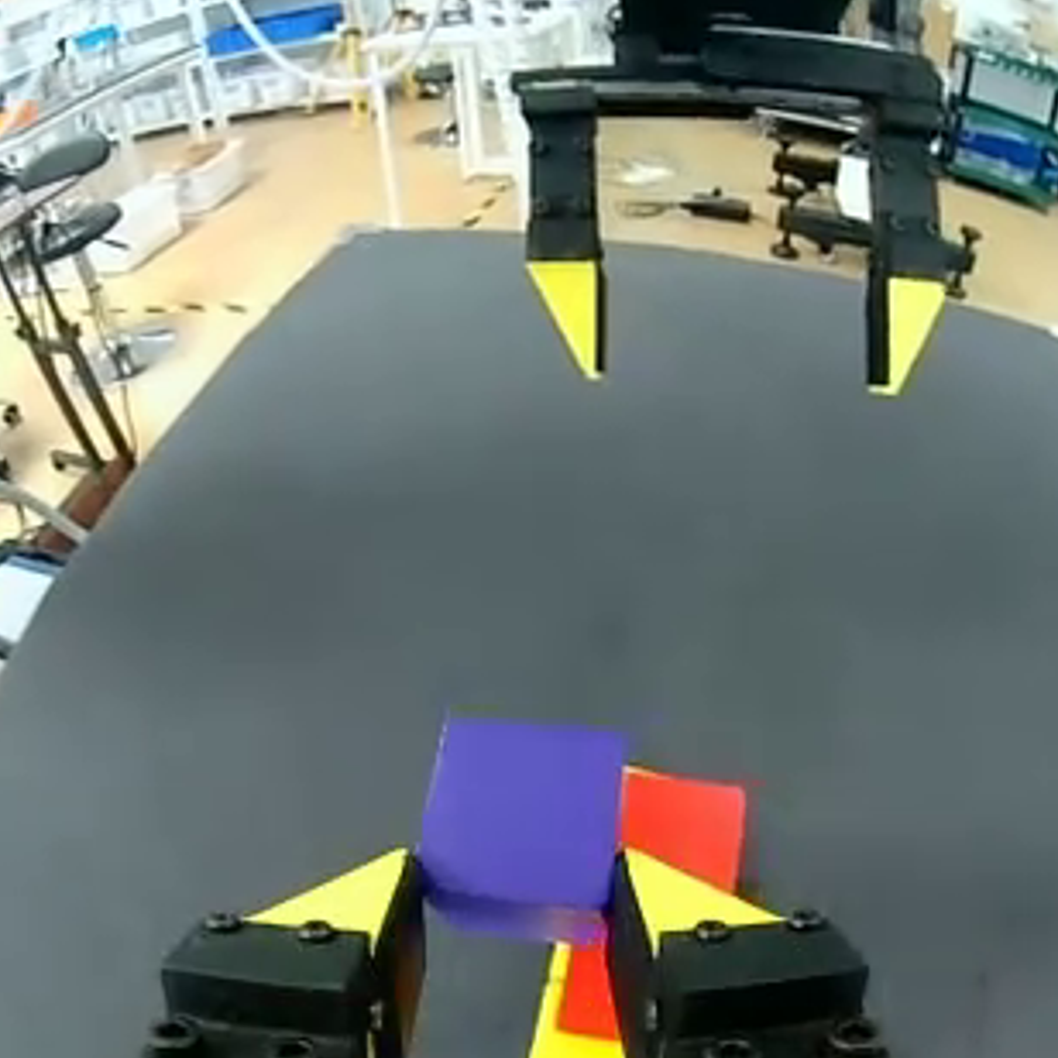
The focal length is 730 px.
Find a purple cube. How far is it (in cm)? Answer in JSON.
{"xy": [523, 795], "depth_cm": 10.8}
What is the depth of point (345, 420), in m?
0.427
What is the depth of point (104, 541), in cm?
37.6
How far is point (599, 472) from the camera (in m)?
0.390
